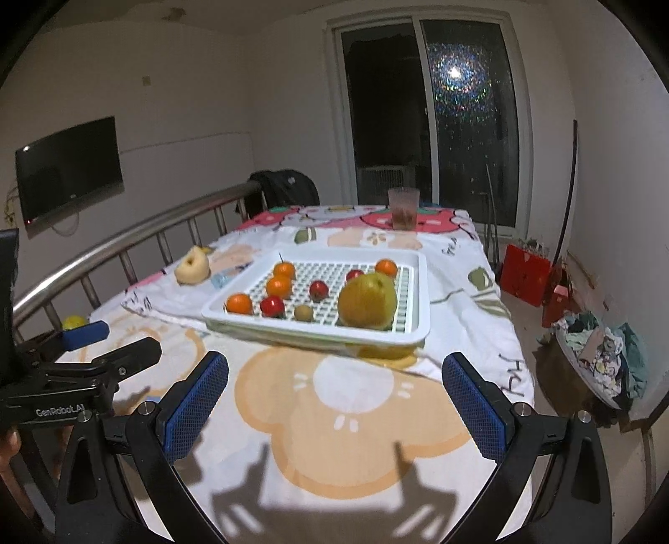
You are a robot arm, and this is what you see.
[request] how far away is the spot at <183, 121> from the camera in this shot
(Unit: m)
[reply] 1.5
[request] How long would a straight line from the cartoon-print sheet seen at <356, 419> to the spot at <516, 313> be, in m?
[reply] 1.6
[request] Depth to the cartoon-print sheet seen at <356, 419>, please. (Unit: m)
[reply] 0.2
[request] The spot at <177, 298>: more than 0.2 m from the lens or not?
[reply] yes
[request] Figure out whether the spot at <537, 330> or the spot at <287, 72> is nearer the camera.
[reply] spot at <537, 330>
